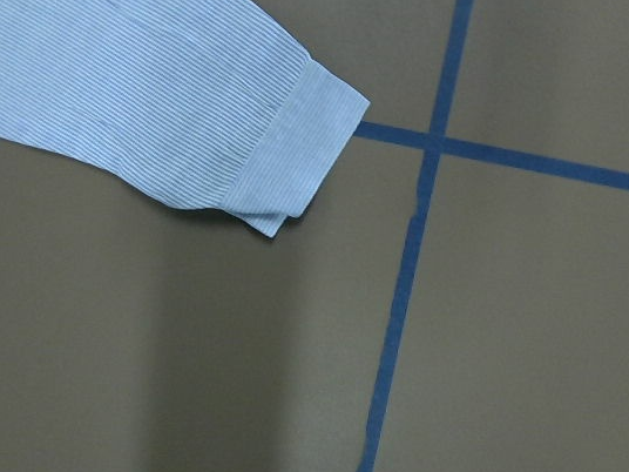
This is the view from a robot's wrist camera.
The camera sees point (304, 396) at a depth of 34 cm.
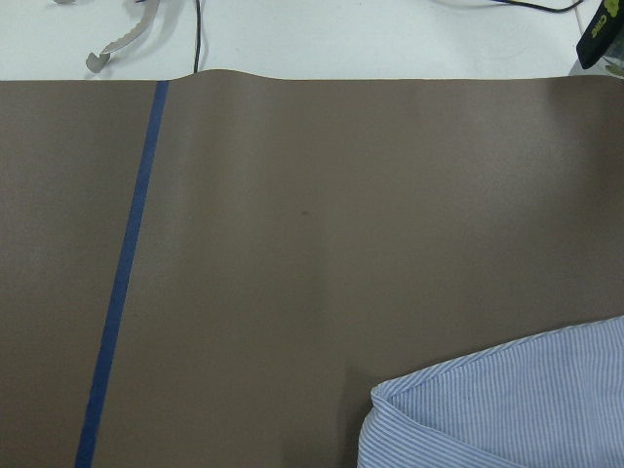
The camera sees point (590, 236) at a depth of 30 cm.
